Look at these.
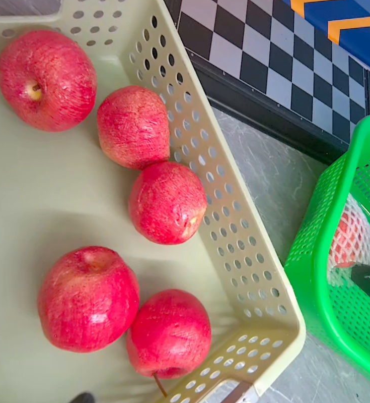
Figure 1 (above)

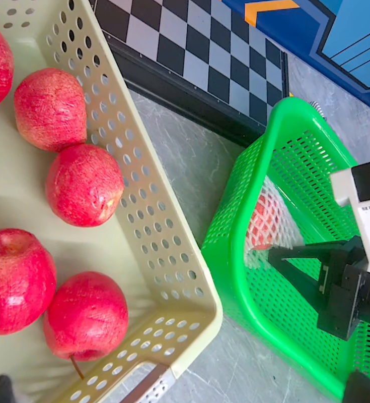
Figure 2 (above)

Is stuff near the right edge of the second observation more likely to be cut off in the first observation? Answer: yes
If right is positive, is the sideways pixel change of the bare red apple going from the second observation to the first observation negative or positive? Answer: positive
